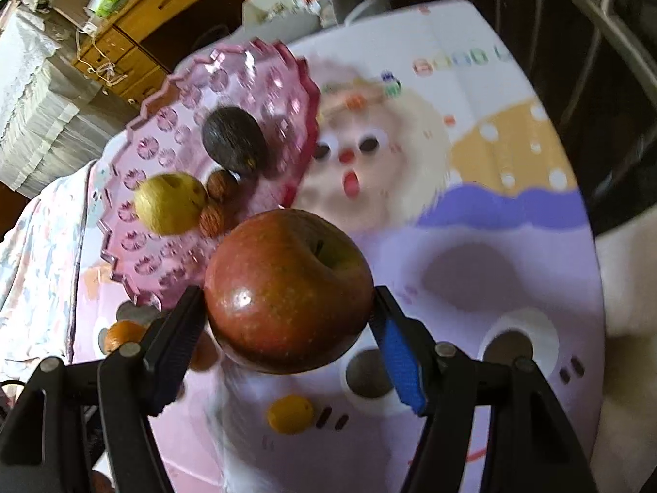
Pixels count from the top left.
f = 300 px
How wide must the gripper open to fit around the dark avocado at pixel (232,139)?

roughly 0.054 m

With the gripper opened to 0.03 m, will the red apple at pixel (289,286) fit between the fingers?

no

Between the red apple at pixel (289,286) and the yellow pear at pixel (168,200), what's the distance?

roughly 0.199 m

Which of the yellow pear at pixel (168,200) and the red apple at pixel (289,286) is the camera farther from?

the yellow pear

